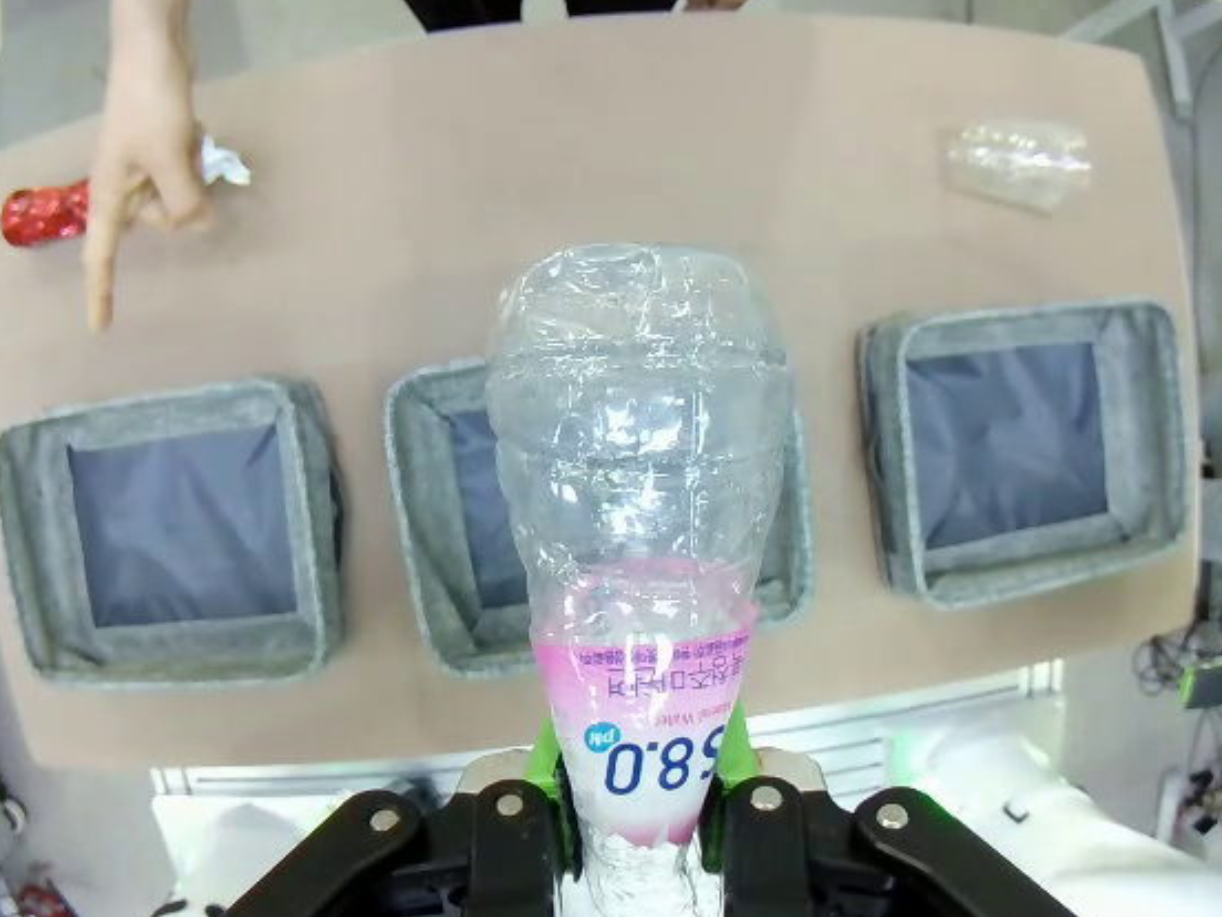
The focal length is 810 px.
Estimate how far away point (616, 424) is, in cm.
10.5
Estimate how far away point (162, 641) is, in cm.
62.2
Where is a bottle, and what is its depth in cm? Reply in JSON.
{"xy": [638, 366], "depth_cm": 10.5}
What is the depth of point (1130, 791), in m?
1.69
